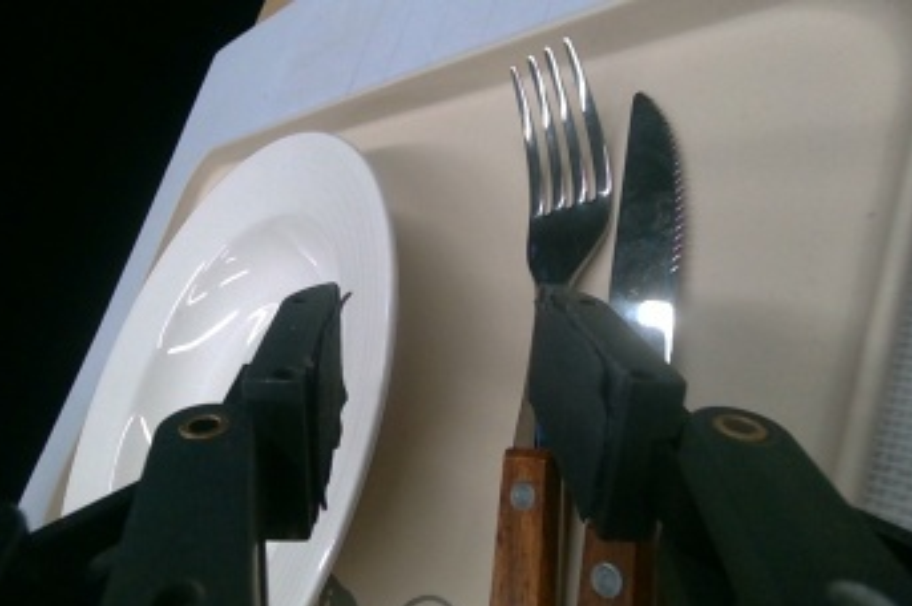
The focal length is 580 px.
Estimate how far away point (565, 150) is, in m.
0.16
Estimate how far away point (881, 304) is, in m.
0.09
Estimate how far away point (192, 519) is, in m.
0.06
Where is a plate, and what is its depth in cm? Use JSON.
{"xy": [285, 232], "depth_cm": 22.4}
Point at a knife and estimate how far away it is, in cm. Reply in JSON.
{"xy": [618, 562], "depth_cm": 10.3}
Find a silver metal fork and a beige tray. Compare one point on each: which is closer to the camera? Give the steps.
Silver metal fork: pixel (570, 190), depth ≈ 15.4 cm
Beige tray: pixel (793, 86), depth ≈ 11.9 cm
Depths: 11.9 < 15.4
Closer to the camera: beige tray
